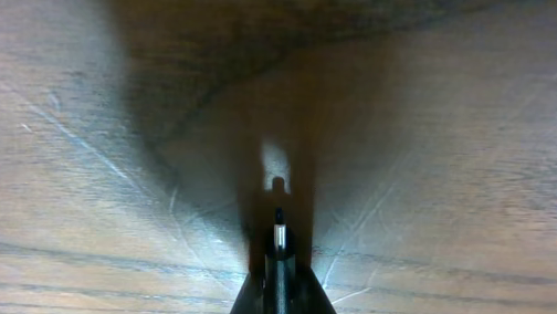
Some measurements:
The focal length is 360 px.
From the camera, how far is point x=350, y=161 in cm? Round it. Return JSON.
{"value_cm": 7}

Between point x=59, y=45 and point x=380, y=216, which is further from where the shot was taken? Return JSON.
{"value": "point x=380, y=216"}

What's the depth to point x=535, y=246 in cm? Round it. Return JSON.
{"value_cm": 9}

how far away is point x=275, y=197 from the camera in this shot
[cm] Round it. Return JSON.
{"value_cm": 8}

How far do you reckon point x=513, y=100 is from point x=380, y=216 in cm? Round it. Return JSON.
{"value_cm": 3}

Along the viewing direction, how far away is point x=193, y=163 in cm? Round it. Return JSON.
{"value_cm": 7}

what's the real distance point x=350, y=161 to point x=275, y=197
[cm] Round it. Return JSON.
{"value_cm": 2}

